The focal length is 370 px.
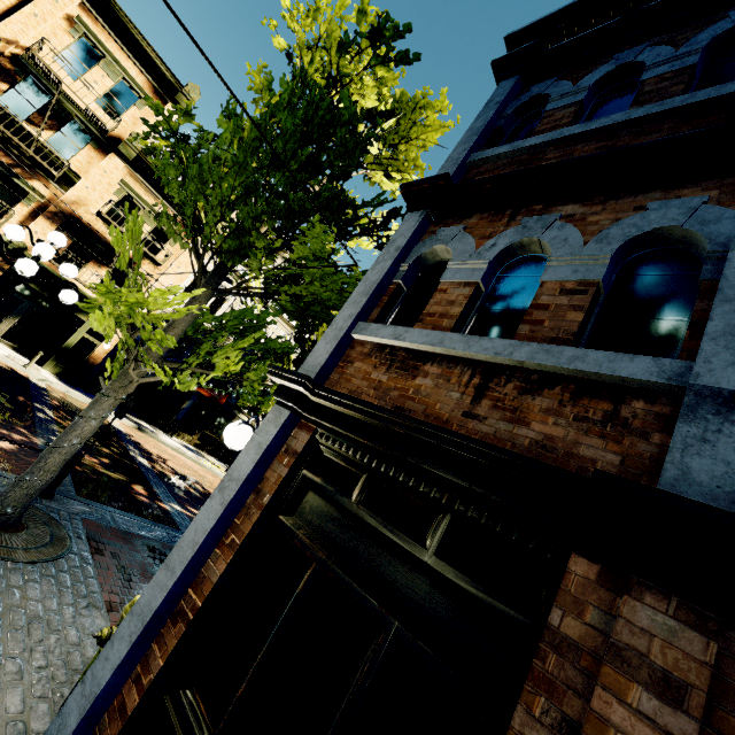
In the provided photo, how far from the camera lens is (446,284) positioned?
11.8ft

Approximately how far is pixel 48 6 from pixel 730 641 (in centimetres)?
2574

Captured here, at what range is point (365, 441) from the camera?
2.91 m

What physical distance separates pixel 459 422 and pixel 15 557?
5.63 m

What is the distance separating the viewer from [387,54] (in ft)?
17.8

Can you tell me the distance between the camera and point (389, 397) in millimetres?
3123

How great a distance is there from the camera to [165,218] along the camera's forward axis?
19.7ft

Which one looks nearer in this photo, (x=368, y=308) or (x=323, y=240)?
(x=368, y=308)

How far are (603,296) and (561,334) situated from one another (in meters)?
0.52

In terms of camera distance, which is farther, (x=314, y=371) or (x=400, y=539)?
(x=314, y=371)

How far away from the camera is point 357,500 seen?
2857 millimetres

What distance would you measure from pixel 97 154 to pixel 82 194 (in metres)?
2.11

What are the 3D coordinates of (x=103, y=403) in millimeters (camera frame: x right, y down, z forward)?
(-3889, 534, 5422)

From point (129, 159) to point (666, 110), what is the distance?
21.6 m

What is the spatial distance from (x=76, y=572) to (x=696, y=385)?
22.5ft

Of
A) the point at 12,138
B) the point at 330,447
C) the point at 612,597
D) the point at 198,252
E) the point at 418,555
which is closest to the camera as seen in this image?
the point at 612,597

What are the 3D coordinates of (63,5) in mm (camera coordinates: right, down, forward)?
(-12844, -15321, 15539)

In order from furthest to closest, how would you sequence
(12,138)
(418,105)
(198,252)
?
(12,138) > (418,105) > (198,252)

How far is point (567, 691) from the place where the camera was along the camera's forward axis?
5.15 ft

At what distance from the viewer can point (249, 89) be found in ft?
18.6

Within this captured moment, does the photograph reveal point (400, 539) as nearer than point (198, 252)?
Yes

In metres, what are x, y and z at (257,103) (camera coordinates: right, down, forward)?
(-1.71, -4.11, 5.73)

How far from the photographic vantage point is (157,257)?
19656 mm
